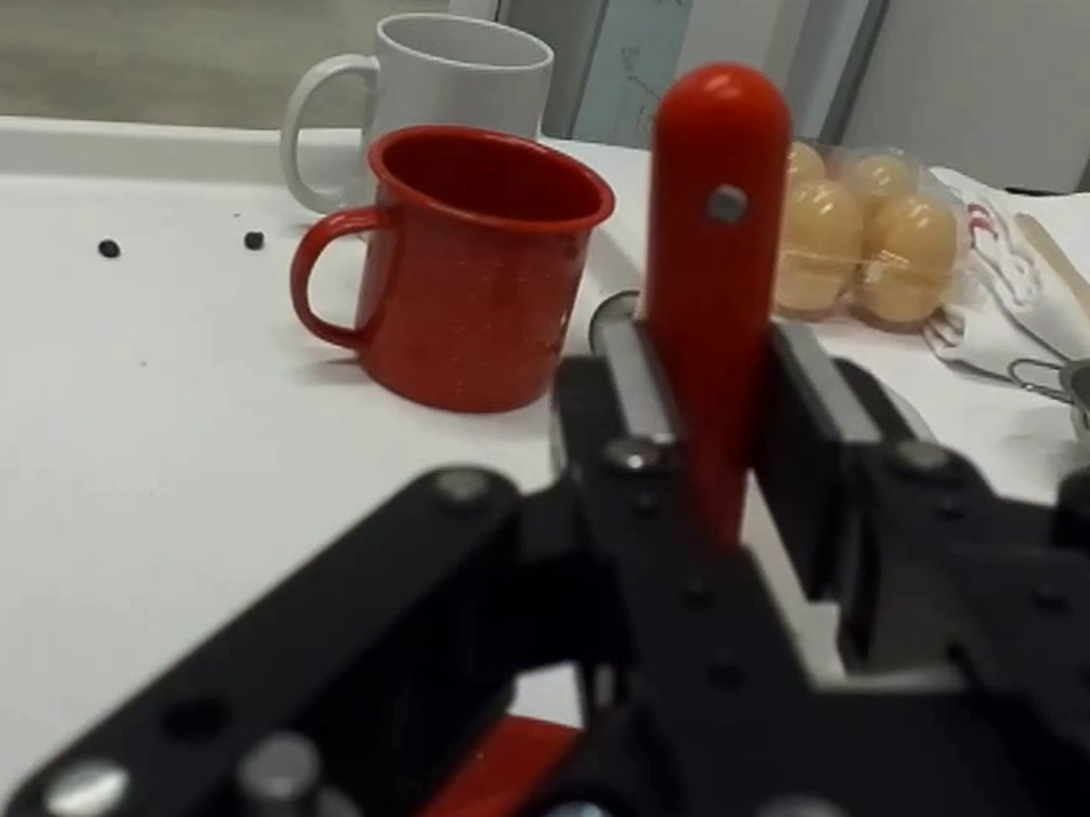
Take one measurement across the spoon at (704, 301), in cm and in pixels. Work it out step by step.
True size ~ 1.8 cm
Opposite edges: (642, 295), (773, 308)
Size in pixels = sqrt((773 - 642)**2 + (308 - 295)**2) = 132 px
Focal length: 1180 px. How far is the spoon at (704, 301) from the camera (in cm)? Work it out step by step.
Depth = focal length * true size / size in pixels = 1180 * 1.8 / 132 = 16.1 cm
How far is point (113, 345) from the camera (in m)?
0.42
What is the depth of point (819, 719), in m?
0.08
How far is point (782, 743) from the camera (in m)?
0.08
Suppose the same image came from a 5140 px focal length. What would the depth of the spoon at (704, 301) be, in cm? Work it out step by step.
Depth = focal length * true size / size in pixels = 5140 * 1.8 / 132 = 70.1 cm
